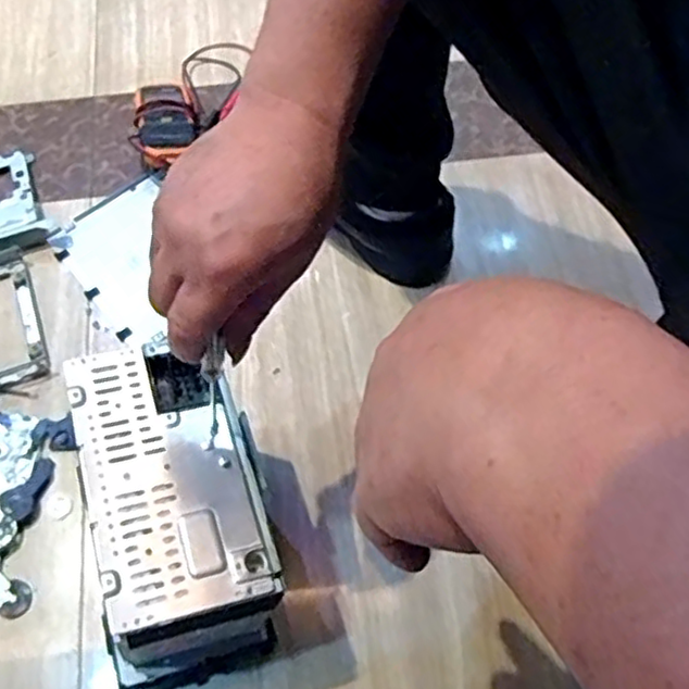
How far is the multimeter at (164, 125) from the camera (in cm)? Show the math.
Opposite edges: (162, 84), (161, 167)
Real size ~ 9.3 cm
Size in pixels = sqrt((162 - 161)**2 + (167 - 84)**2) = 83 px
Focal length ~ 730 px
Distance from the camera = focal length * real size / size in pixels = 730 * 9.3 / 83 = 81.8 cm
